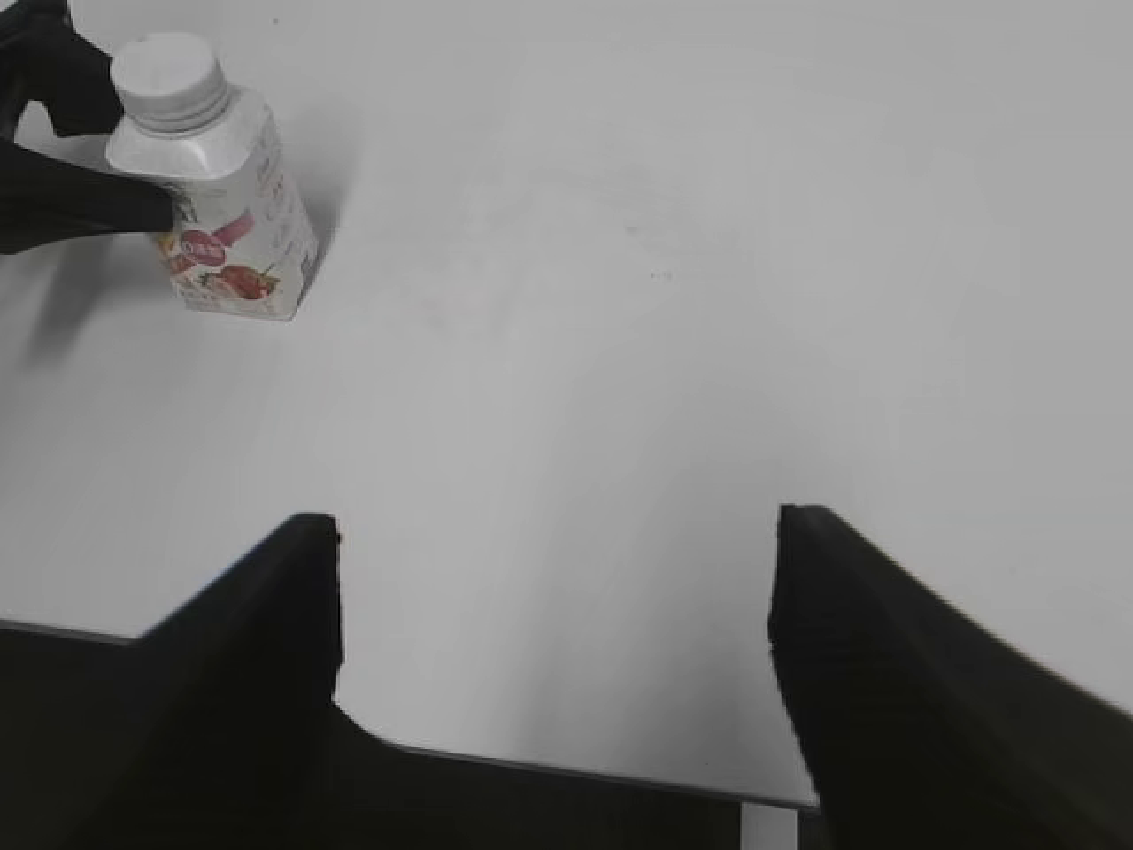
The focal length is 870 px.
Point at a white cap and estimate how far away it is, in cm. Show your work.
Pixel: (167, 75)
Edge pixels: (123, 102), (218, 63)
Size in pixels = √((218 - 123)² + (102 - 63)²) = 103 px
Physical size ≈ 3.8 cm
Depth = focal length · physical size / size in pixels = 870 · 3.8 / 103 = 32.1 cm
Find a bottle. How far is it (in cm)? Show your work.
Pixel: (195, 133)
Edge pixels: (138, 39), (283, 318)
Size in pixels = √((283 - 138)² + (318 - 39)²) = 314 px
Physical size ≈ 13.2 cm
Depth = focal length · physical size / size in pixels = 870 · 13.2 / 314 = 36.6 cm
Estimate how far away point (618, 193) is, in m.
0.47
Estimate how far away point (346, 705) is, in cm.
33.2
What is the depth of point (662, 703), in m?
0.33
